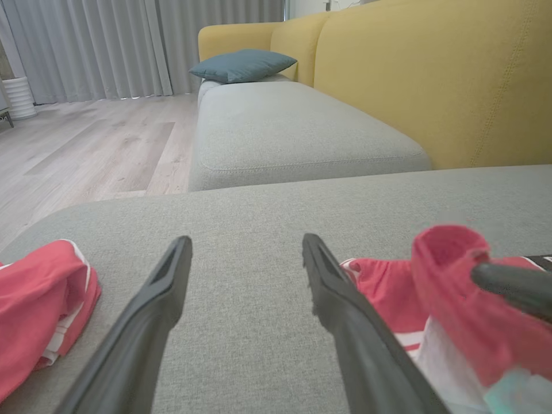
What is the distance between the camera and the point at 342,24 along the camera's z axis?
1216 mm

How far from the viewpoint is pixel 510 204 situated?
366 mm

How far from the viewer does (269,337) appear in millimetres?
203

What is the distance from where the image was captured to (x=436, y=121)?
0.716 metres

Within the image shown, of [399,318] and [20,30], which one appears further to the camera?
[20,30]

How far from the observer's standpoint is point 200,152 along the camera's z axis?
2.201 ft

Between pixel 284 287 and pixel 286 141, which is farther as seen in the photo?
pixel 286 141

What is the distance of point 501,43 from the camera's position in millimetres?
559

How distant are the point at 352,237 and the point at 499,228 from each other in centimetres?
16.1

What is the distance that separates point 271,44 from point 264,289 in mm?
2746

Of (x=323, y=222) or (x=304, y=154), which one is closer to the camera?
(x=323, y=222)

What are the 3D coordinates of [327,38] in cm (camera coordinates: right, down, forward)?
(23.5, -78.0, 134.8)

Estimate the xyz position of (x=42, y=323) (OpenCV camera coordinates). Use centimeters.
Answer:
(-15.6, 7.8, 16.6)

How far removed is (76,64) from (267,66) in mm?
2773

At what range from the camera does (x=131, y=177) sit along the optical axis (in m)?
1.322

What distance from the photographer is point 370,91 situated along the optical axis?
99.6 cm

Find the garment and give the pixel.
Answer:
(444, 253)

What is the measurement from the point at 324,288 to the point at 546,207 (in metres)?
0.421
